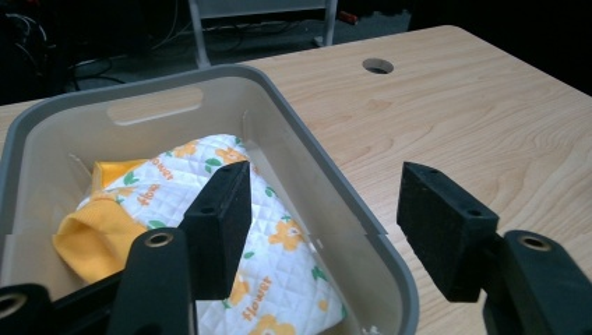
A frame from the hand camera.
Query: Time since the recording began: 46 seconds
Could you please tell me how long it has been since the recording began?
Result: It has been 46 seconds since the recording began.
Query: How far into the scene is the grey bin at column 335, row 203, counting from the camera? Tell me briefly.
Result: About 0.208 metres.
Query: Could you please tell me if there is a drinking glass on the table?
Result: No, there isn't.
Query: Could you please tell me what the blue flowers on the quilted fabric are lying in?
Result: The flowers are actually yellow-orange; the fabric is in a plastic bin.
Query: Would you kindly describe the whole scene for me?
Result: A greyish plastic bin with a darker rim sits on a light wood-grain table, holding a white quilted floral item with yellow fabric. Black gripper fingers reach in from the lower part of the view. The background is dark, with some cables and a pale metal frame visible.
Query: How far from the camera would you say point column 150, row 57 is? Tell me briefly.
Result: 1.711 metres or so.
Query: At what distance from the camera does the quilted cloth at column 270, row 251 appear? Tell me briefly.
Result: Around 0.225 metres.
